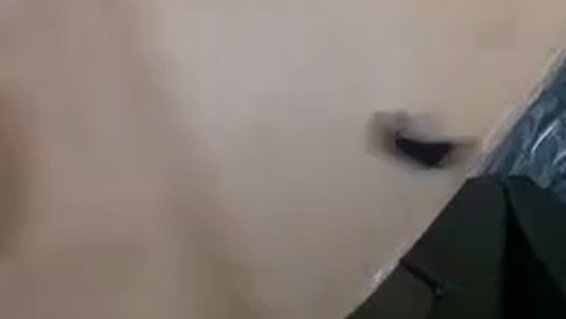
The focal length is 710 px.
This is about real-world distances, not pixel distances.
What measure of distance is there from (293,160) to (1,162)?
0.04m

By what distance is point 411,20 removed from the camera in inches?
4.07

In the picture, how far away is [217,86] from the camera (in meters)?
0.11

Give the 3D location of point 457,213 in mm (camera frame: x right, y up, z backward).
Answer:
(22, -7, -88)

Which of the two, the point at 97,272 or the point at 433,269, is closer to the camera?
the point at 433,269

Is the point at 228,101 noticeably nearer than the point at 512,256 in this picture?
No

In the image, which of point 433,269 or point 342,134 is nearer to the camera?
point 433,269

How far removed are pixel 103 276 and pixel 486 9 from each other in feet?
0.22

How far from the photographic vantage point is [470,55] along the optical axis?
0.334 feet

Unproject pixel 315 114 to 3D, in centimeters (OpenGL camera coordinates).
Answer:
(0.5, 0.7, -10.4)

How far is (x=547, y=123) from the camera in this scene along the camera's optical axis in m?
0.10

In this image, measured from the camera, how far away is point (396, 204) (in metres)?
0.10

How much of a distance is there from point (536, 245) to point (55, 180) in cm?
6.5

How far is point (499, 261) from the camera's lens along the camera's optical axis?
0.08 metres

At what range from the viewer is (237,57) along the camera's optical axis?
4.20 inches

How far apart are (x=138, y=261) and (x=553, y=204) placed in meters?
0.06

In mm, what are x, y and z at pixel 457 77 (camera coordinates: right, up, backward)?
(26, 12, -101)

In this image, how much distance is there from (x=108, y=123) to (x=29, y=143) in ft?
0.03

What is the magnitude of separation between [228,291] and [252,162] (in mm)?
18

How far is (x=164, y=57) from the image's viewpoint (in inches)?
4.23

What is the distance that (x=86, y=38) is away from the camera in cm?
10.8
